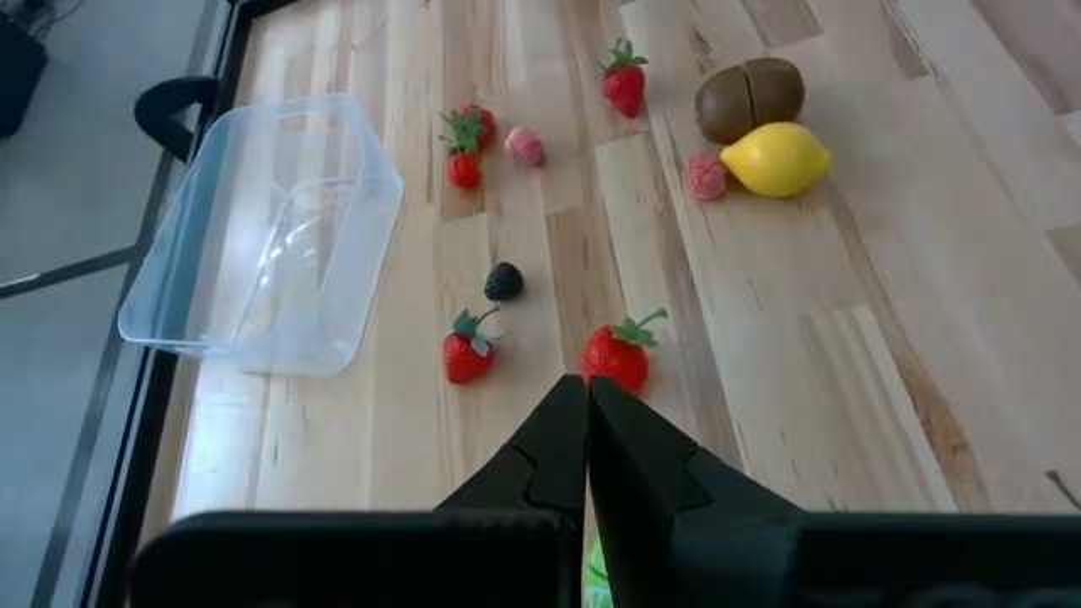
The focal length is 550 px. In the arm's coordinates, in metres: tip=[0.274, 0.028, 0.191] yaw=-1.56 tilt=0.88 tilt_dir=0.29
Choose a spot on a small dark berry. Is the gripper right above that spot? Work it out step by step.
Small dark berry: pixel (504, 281)
Where the gripper would land: (687, 519)
Error right in the image ≈ -0.096 m
Error up in the image ≈ 0.144 m
Image right, in the arm's axes = (cos(yaw), sin(yaw)) = (cos(-1.56), sin(-1.56)) = (0.011, -1.000)
Image up, in the arm's axes = (-sin(yaw), cos(yaw)) = (1.000, 0.011)
Move = error right × image right + error up × image up = -0.096 × (0.011, -1.000) + 0.144 × (1.000, 0.011) = (0.143, 0.098) m
Target = tip + move = (0.274, 0.028) + (0.143, 0.098) = (0.417, 0.126) m
Length of the move = √(0.143² + 0.098²) = 0.173 m
Lined up (within 0.02 m)? 0.173 ≥ 0.02, so no
